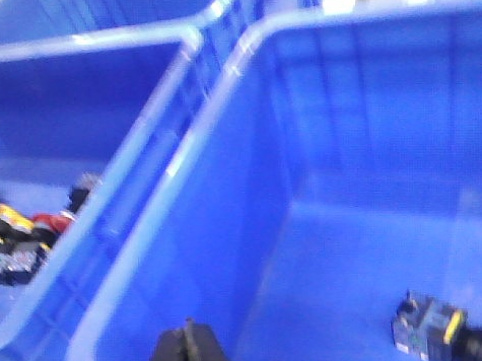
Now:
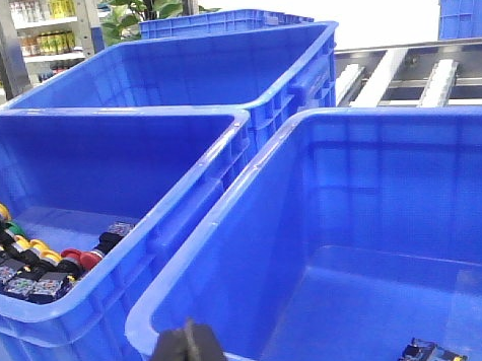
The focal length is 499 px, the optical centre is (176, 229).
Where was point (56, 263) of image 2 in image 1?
[28, 230]
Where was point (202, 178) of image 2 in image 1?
[153, 135]
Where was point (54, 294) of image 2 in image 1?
[29, 269]
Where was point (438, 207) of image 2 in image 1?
[434, 122]
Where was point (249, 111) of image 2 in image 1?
[201, 31]
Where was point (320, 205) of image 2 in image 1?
[299, 132]
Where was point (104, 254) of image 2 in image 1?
[74, 214]
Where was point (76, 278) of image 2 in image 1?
[51, 243]
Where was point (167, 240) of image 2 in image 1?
[119, 226]
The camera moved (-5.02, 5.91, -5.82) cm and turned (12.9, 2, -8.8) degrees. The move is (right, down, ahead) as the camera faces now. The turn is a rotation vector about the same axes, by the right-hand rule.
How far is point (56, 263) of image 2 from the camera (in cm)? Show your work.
Match in image 1: (28, 230)
Lens distortion: small
Corrected for the turn = (28, 230) rotated by (-12.9, -2, 8.8) degrees = (-2, 319)
Shift in x = -2 - 56 = -58 px
Pixels from centre = -2 - 176 = -178 px
Depth = (focal length * move right - pixels from centre * move ahead) / shift = (499 * (-5.02) - (-178) * (-5.82)) / (-58) = (-2504.98 - 1035.96) / (-58) = -3540.94 / (-58) = 61.1 cm
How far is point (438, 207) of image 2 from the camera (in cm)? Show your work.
Match in image 1: (434, 122)
Lens distortion: small
Corrected for the turn = (434, 122) rotated by (-12.9, -2, 8.8) degrees = (413, 274)
Shift in y = 274 - 207 = 67 px
Pixels from centre = 274 - 229 = 45 px
Depth = (focal length * move down - pixels from centre * move ahead) / shift = (499 * 5.91 - 45 * (-5.82)) / 67 = (2949.09 - (-261.9)) / 67 = 3210.99 / 67 = 47.9 cm
